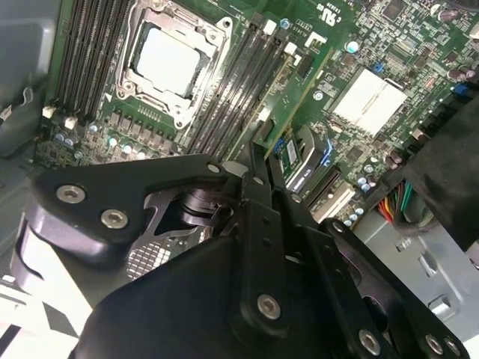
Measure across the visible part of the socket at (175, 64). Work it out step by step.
Actual size ~ 7.7 cm
Endpoints: (122, 50), (215, 76)
Size in the image = sqrt((215 - 122)**2 + (76 - 50)**2) = 97 px
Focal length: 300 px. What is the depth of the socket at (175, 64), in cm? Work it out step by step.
Distance = focal length * actual size / size in the image = 300 * 7.7 / 97 = 23.8 cm
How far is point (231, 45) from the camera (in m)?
0.23
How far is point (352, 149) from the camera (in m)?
0.27
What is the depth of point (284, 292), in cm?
7.0
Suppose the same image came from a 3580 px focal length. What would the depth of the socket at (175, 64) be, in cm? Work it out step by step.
Distance = focal length * actual size / size in the image = 3580 * 7.7 / 97 = 284.2 cm
